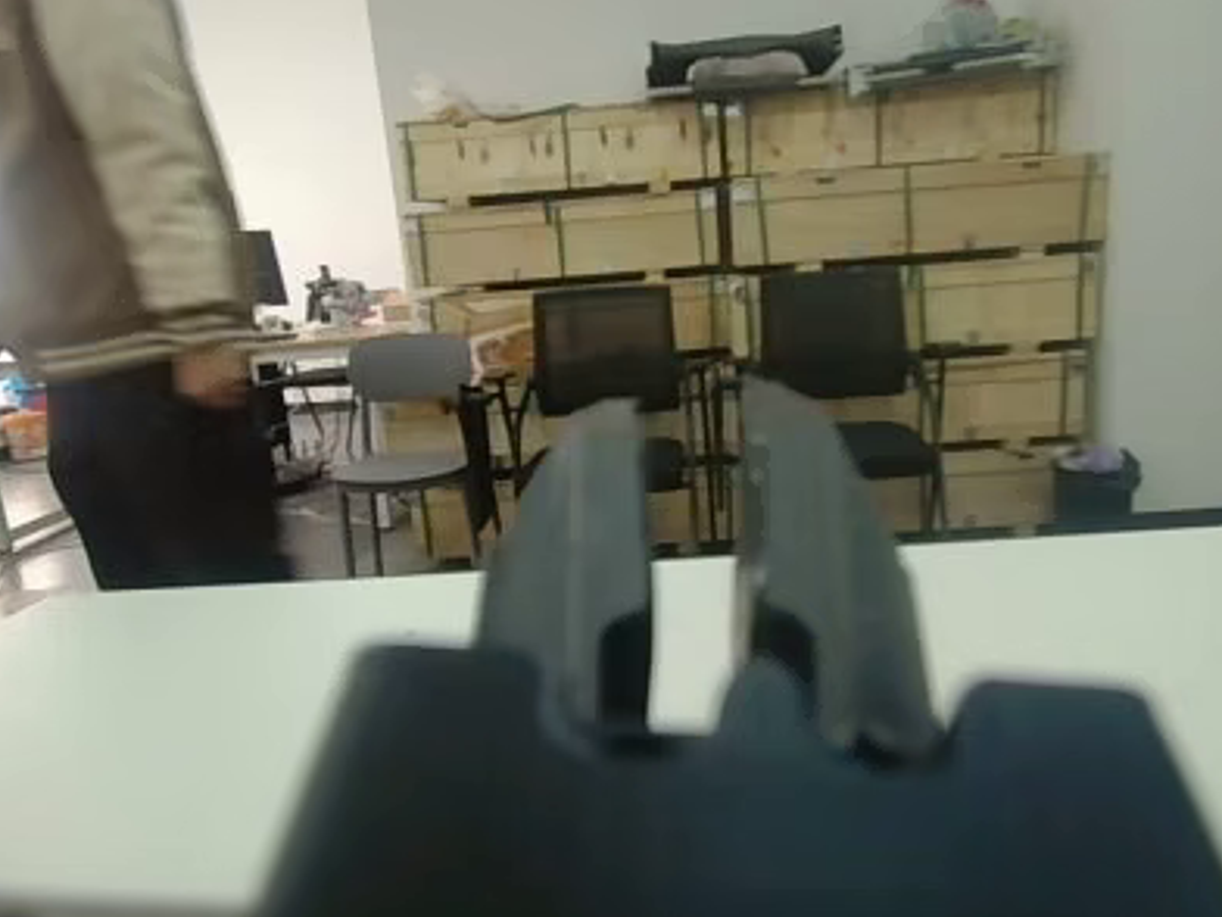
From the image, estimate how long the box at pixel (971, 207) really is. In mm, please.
479
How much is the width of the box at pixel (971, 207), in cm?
23.9
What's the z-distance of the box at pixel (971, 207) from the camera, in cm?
272.1
